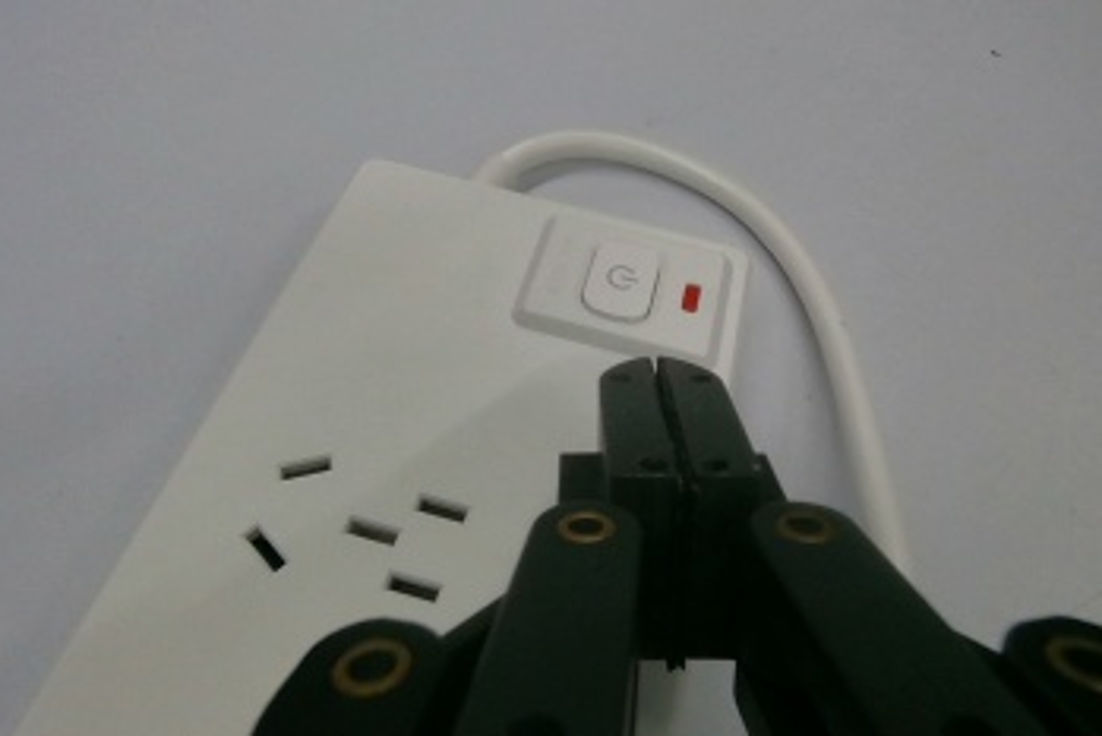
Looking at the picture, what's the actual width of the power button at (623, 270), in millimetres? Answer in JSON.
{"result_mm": 13}
